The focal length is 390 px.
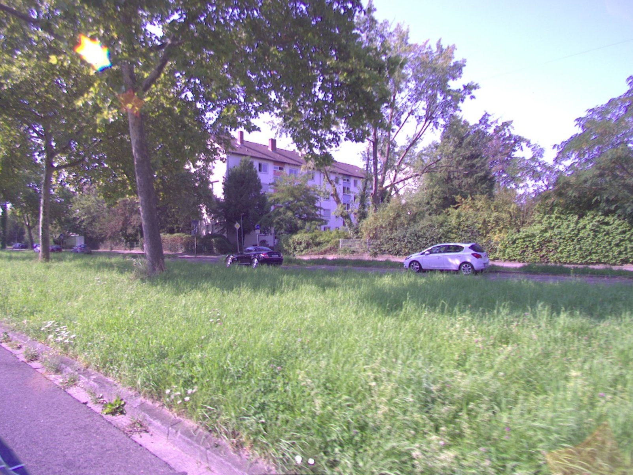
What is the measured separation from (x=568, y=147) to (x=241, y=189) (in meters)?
35.1

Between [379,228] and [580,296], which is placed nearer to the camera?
[580,296]

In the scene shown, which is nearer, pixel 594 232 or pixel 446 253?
pixel 446 253

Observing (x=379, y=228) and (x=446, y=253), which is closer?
(x=446, y=253)

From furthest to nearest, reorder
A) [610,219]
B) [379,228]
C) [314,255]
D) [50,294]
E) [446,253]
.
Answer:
[314,255] > [379,228] > [610,219] > [446,253] > [50,294]

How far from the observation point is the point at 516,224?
23.8 metres

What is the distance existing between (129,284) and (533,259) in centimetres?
2106

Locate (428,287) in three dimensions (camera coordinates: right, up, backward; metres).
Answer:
(2.26, -0.99, -8.13)

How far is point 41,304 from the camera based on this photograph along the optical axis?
741 cm

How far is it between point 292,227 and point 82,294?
28475 mm

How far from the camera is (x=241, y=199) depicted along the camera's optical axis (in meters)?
45.2

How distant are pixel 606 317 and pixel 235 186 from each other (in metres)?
44.0

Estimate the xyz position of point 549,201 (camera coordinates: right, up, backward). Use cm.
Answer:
(1242, 187, -2174)

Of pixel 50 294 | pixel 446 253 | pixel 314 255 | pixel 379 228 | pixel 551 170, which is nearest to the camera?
pixel 50 294

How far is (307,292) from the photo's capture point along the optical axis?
7862 mm

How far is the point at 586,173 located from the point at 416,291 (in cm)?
1646

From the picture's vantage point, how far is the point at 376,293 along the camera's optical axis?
8.04 m

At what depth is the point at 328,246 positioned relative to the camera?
3189 cm

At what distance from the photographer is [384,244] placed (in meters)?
28.6

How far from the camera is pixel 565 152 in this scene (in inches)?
812

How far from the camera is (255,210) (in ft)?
155

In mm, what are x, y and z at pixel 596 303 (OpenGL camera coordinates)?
(4054, -924, -5959)

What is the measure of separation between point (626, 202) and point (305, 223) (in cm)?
2496
